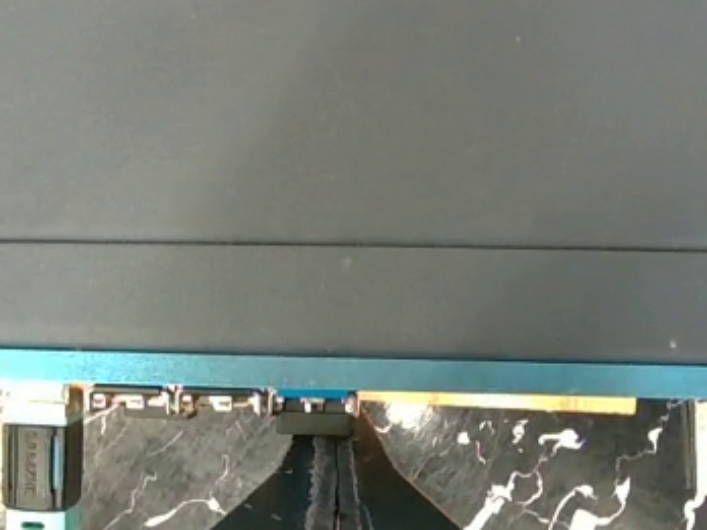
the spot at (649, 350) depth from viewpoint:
110mm
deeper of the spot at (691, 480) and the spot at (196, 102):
the spot at (691, 480)
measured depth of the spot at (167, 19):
116mm
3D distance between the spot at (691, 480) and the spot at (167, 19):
400mm
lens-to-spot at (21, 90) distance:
117mm
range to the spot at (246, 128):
114mm
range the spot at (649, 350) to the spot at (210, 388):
64mm
